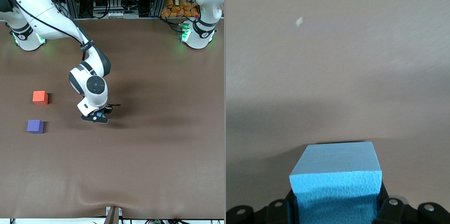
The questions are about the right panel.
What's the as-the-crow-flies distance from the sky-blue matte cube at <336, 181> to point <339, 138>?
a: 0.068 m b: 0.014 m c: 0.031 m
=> a: 0.068 m
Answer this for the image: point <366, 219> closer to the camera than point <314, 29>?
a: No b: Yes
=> b: Yes
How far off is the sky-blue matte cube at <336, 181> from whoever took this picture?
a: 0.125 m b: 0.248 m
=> a: 0.125 m
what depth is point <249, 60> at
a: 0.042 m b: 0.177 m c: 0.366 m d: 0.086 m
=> b: 0.177 m
